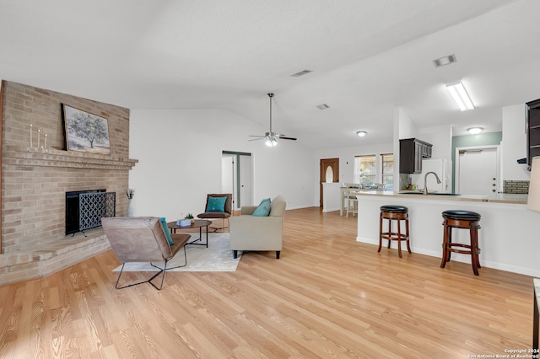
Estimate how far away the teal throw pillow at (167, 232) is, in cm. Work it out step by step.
Edge pixels: (162, 217), (172, 245)
Physical size ≈ 39.1 cm
Size in pixels = √((172 - 162)² + (245 - 217)²) = 30 px
Focal length ≈ 240 px
Depth = focal length × physical size / size in pixels = 240 × 39.1 / 30 = 312.8 cm
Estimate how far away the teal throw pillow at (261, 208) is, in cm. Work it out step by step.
Edge pixels: (252, 213), (269, 213)
Physical size ≈ 26.8 cm
Size in pixels = 269 - 252 = 17 px
Depth = focal length × physical size / size in pixels = 240 × 26.8 / 17 = 378.4 cm
